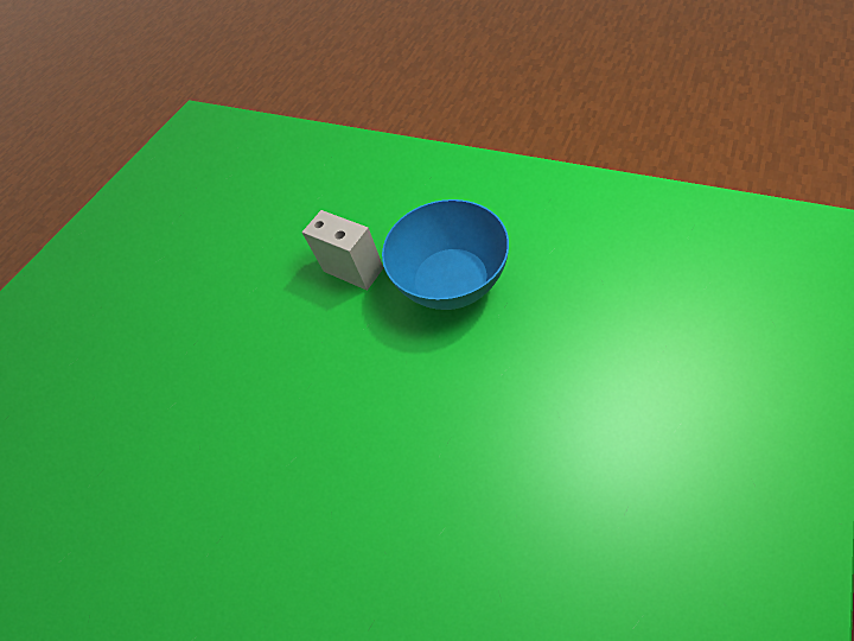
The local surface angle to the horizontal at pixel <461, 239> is 57°.
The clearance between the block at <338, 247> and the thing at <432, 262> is 1.8 centimetres.
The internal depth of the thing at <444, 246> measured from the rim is 5.1 centimetres.
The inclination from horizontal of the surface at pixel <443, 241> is 56°.
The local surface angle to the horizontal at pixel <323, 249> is 90°.
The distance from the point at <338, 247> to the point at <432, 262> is 10.6 centimetres.
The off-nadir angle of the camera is 33°.
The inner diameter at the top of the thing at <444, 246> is 12.1 centimetres.
